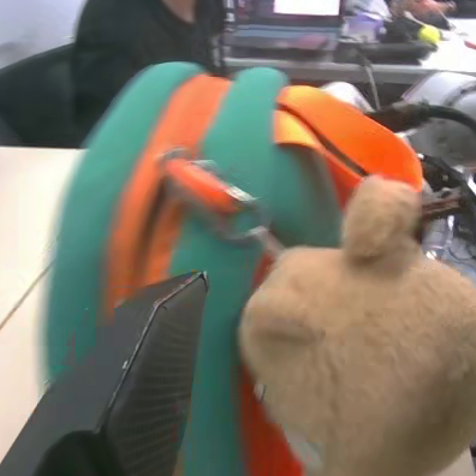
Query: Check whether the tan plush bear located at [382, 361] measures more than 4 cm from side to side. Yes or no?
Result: yes
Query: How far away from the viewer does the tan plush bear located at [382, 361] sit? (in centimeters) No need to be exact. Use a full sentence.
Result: In this image, the depth of the tan plush bear located at [382, 361] is roughly 12 cm.
